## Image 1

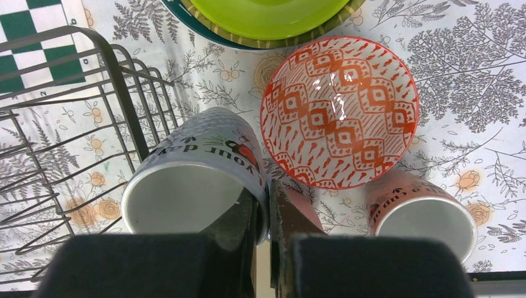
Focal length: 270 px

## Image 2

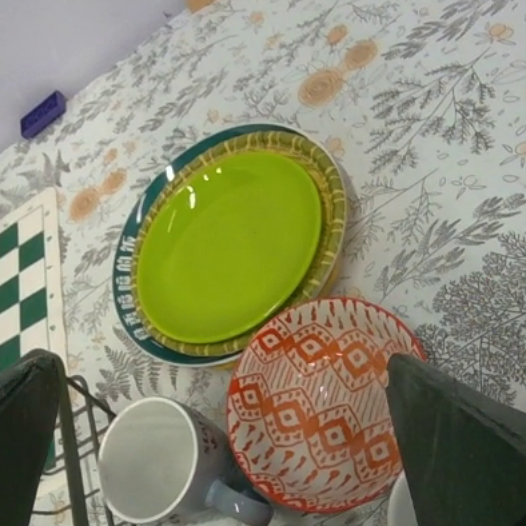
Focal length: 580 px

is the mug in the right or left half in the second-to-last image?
Right.
